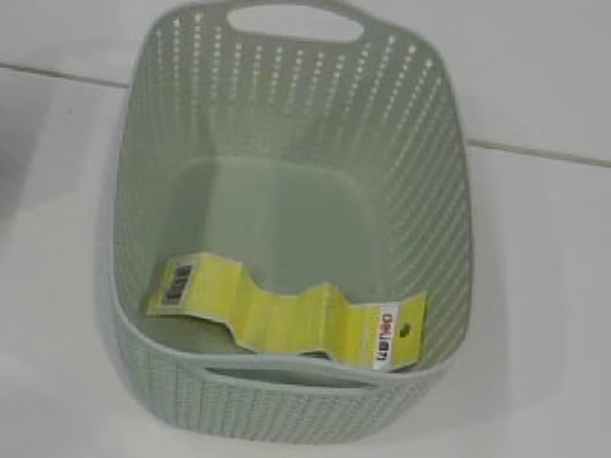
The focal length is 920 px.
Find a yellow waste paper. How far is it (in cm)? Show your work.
Location: (202, 285)
Edges: (159, 288), (422, 339)
Size in the image = sqrt((422 - 159)^2 + (339 - 288)^2) = 268 px
Physical size ≈ 13.1 cm
Distance from the camera = focal length * physical size / size in the image = 920 * 13.1 / 268 = 45.0 cm
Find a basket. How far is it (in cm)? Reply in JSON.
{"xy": [295, 157], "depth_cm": 52.4}
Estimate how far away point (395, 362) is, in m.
0.445
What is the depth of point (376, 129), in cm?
50.0
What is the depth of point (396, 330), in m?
0.451
